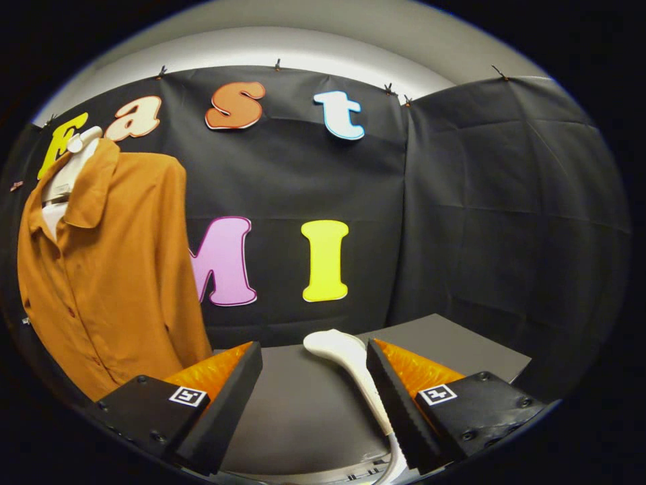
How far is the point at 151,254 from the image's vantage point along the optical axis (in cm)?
20.4

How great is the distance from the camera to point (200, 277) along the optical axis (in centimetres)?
60.7

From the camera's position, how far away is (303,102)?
686 millimetres

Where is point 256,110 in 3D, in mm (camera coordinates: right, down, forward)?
(-226, -540, 619)

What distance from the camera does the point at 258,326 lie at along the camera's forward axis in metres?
0.708

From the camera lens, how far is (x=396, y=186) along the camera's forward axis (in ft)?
3.021

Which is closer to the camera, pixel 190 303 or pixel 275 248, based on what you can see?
pixel 190 303

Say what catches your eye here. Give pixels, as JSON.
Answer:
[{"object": "pale mannequin", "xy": [72, 164]}]

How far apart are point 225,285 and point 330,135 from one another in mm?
721

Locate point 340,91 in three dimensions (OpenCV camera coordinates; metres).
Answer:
(0.087, -0.766, 0.748)

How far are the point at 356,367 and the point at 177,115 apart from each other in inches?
35.97

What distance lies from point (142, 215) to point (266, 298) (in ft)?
1.895

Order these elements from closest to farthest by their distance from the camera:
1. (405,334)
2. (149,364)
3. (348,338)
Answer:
1. (149,364)
2. (348,338)
3. (405,334)

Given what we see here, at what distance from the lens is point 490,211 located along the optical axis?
0.658 meters

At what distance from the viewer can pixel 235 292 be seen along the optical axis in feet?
2.174

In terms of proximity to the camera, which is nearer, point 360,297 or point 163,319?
point 163,319

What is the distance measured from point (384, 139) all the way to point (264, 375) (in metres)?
1.036

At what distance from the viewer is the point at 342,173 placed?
798 millimetres
